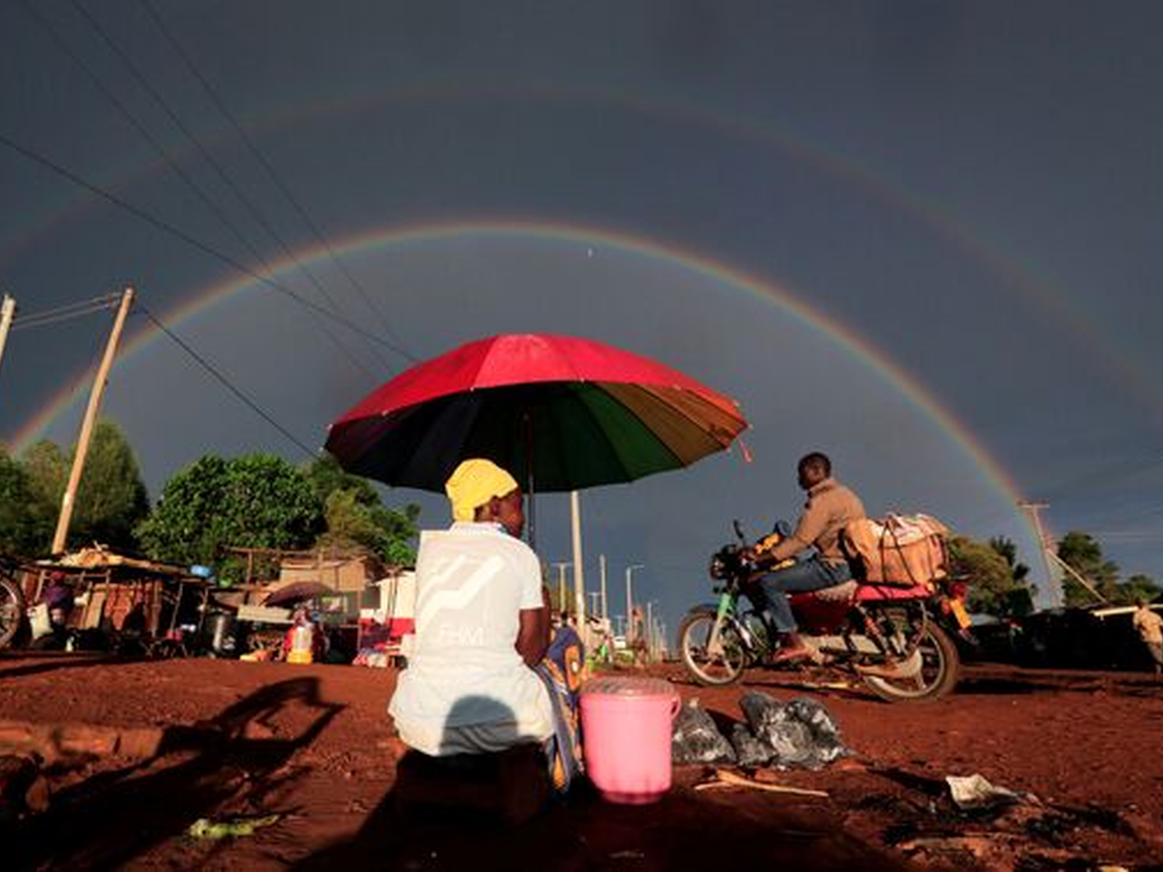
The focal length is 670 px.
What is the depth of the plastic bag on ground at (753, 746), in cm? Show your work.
Edge pixels: (732, 727), (771, 764)
Actual size ≈ 34.0 cm
Size in pixels = √((771 - 732)² + (764 - 727)²) = 54 px
Depth = focal length × actual size / size in pixels = 670 × 34.0 / 54 = 421.9 cm
